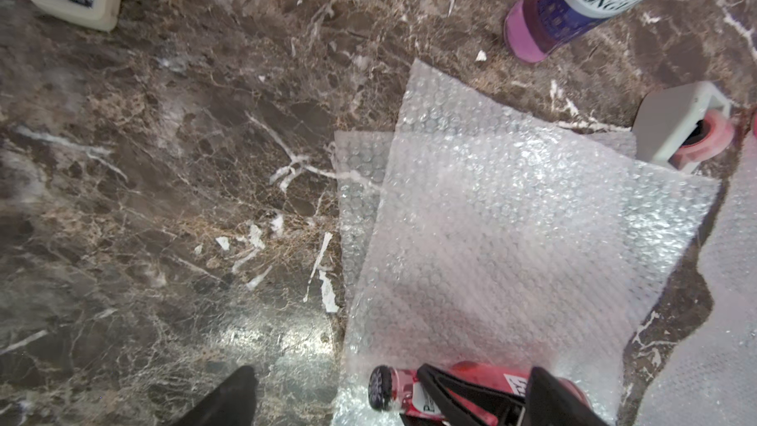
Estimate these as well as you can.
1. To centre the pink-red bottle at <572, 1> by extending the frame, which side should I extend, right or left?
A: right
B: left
A
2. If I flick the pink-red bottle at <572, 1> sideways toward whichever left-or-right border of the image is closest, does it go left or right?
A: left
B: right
B
